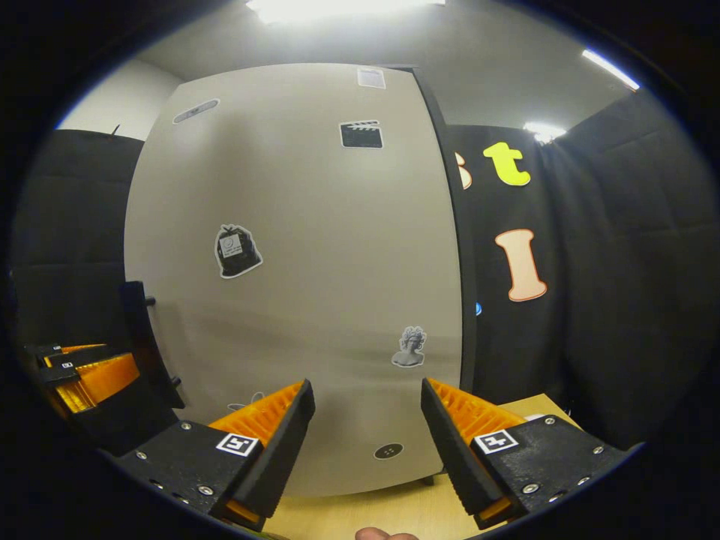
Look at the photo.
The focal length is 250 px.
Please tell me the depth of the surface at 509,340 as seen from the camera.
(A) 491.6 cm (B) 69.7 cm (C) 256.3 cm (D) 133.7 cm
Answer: B
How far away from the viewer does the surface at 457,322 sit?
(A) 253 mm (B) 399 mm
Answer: A
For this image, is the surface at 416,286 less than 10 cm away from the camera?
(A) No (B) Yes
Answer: A
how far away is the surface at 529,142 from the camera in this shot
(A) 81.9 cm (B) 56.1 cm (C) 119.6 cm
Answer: A
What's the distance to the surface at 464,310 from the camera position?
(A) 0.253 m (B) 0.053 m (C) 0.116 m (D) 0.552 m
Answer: A
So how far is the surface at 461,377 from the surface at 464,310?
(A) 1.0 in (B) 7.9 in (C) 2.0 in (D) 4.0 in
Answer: D
